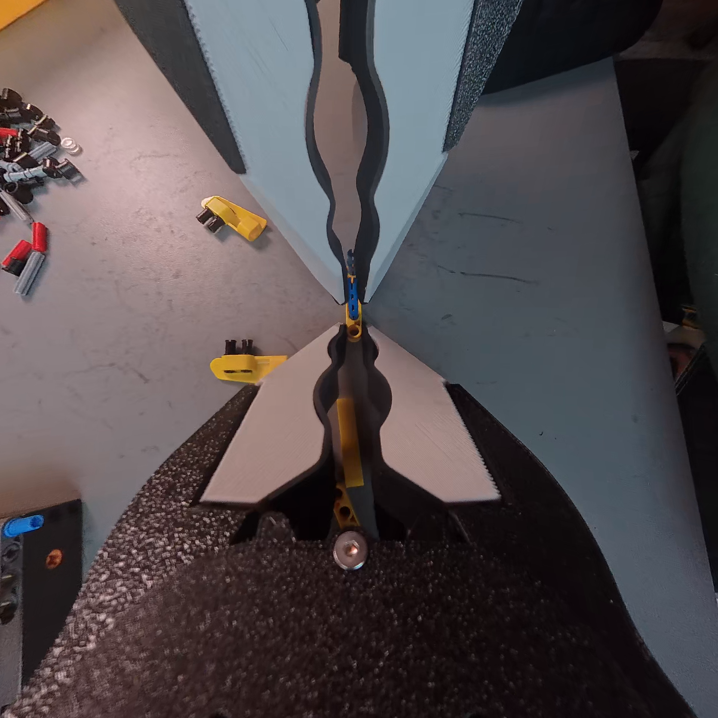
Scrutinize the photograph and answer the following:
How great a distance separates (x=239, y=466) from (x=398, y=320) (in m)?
0.11

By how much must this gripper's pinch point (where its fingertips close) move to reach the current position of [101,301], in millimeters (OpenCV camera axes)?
(-133, -15, 3)

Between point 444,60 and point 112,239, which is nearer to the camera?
point 444,60

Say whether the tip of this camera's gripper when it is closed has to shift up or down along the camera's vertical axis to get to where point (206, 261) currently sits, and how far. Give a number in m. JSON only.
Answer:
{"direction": "up", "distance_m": 0.038}

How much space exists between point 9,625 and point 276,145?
6.97 inches

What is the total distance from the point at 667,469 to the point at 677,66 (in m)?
0.38

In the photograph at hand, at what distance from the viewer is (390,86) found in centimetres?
7.7

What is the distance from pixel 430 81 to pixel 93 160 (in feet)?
0.66

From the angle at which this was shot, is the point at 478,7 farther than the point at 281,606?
Yes

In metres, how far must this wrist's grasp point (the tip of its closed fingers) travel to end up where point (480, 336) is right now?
0.06

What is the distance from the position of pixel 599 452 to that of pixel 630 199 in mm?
148

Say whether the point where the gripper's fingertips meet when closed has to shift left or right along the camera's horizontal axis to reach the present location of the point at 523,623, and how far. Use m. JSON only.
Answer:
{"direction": "right", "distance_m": 0.024}

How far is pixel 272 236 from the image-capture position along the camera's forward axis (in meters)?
0.17

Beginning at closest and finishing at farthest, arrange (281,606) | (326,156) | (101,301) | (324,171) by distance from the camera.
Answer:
(281,606) < (324,171) < (101,301) < (326,156)

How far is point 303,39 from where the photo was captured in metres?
0.07

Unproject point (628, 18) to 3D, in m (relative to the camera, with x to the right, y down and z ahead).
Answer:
(0.168, -0.212, 0.188)

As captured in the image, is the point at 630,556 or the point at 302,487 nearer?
the point at 302,487

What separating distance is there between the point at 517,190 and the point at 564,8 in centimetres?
11.3

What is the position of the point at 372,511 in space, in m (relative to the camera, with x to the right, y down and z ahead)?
(0.006, 0.069, 0.137)

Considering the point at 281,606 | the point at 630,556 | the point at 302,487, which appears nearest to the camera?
the point at 281,606

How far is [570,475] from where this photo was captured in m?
0.14

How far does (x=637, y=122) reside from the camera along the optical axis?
0.27m

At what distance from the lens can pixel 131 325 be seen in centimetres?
15.3

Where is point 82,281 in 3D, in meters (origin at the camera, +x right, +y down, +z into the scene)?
(-0.145, -0.040, 0.157)

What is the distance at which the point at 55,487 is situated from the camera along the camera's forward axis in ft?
0.44

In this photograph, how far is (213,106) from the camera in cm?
7.3

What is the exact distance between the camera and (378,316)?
15.8 centimetres
